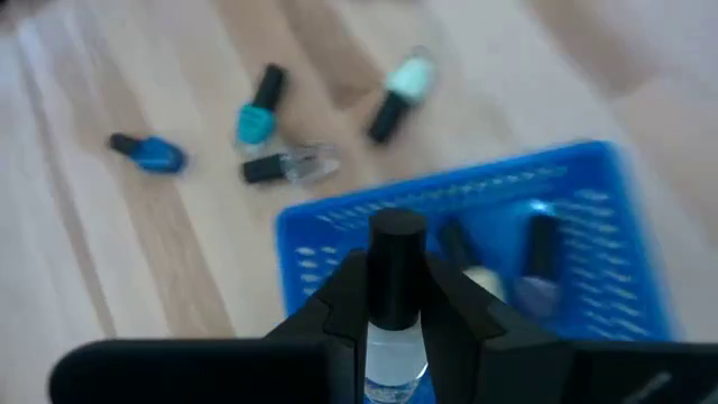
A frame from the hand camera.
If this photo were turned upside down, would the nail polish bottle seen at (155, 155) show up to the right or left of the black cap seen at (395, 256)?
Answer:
right
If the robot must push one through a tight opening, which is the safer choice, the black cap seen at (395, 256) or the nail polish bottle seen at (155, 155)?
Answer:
the black cap
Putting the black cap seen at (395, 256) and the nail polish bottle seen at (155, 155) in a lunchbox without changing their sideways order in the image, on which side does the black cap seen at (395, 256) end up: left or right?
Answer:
right
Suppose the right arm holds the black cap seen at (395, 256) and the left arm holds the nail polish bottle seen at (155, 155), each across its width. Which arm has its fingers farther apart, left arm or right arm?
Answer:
left arm
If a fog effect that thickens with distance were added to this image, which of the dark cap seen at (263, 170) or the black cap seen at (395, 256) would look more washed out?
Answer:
the dark cap
